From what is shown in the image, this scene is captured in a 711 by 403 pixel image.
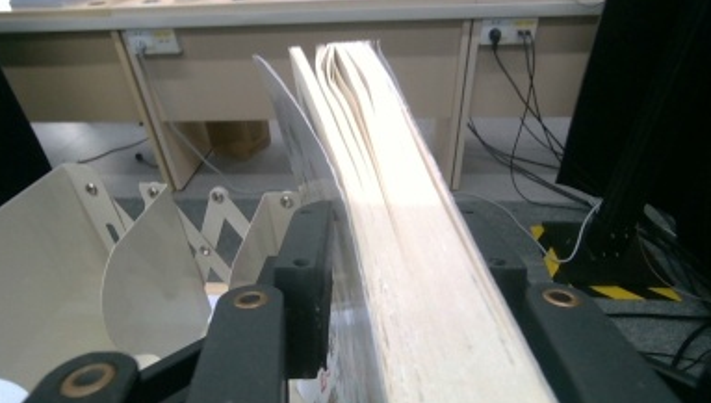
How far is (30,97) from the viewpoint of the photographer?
1515 mm

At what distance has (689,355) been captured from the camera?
3.479 feet

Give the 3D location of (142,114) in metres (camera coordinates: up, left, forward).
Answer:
(0.336, 0.822, 1.533)

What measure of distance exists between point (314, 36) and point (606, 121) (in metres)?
0.939

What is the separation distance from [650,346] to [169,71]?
172.9 cm

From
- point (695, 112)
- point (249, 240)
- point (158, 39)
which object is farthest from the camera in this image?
point (158, 39)

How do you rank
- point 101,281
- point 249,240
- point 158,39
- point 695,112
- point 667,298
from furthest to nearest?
1. point 158,39
2. point 667,298
3. point 695,112
4. point 101,281
5. point 249,240

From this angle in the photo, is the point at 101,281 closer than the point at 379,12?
Yes

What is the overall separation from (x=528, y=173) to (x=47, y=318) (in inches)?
70.99

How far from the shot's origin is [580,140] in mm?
1272

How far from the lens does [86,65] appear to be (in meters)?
1.433

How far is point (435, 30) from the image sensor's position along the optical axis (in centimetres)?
133.3

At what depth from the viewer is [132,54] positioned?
139.8 cm

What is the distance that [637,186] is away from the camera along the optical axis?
1179mm

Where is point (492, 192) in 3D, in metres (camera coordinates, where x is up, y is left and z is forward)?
(0.038, -0.573, 1.697)

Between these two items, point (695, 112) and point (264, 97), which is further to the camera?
point (264, 97)

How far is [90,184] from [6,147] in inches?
52.08

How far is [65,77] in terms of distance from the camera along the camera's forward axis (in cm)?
146.2

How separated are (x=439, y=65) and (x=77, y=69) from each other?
130.1 cm

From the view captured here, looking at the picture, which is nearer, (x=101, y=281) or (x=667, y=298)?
(x=101, y=281)

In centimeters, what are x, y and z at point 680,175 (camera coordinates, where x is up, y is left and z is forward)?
(7.5, -93.8, 117.8)

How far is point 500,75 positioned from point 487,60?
0.244 feet

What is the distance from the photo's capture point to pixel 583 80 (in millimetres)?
1148
